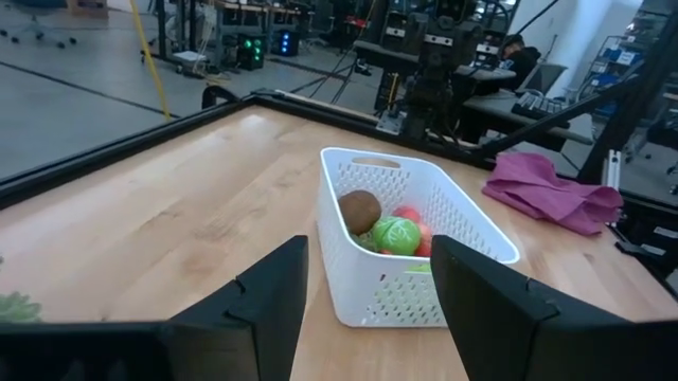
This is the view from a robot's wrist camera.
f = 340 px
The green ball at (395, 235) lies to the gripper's right.
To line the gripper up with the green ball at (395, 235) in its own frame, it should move 0.044 m to the right and 0.103 m down.
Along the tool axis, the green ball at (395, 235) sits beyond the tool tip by 0.216 m.
